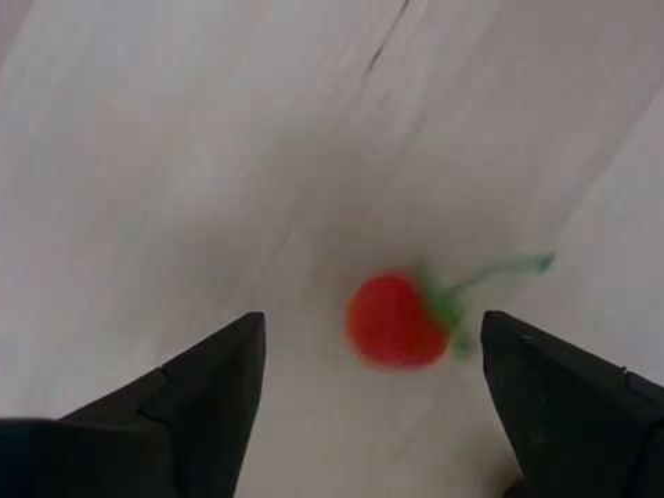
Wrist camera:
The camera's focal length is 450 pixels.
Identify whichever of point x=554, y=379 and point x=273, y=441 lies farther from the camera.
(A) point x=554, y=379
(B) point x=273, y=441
B
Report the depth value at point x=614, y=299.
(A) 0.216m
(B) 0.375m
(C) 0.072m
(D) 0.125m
D
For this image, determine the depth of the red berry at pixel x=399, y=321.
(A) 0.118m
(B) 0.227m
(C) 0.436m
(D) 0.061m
A
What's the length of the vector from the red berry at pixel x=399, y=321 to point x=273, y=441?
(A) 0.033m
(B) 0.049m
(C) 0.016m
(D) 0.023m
B
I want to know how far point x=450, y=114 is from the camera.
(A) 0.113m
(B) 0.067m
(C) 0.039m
A
